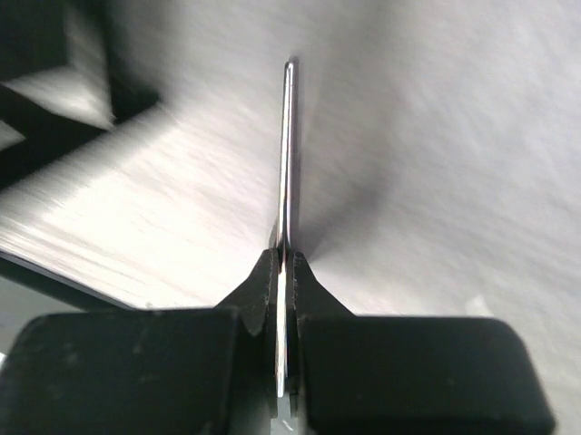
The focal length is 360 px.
Which of the two, pixel 221,240 or the slim metal utensil at 288,154, is further from the camera?
pixel 221,240

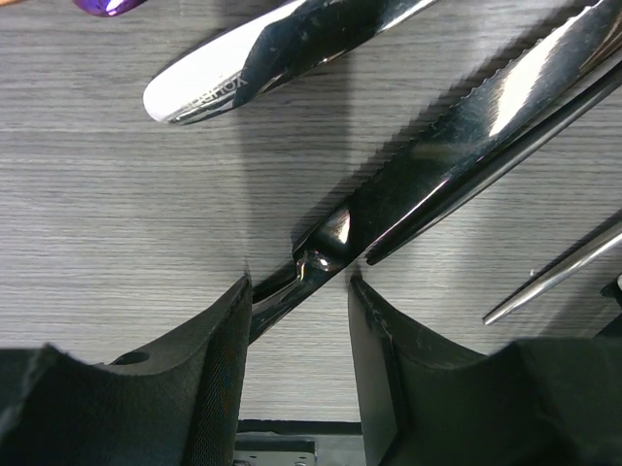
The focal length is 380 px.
Which of the two, pixel 561,87 or pixel 597,221, is further from the camera?
pixel 597,221

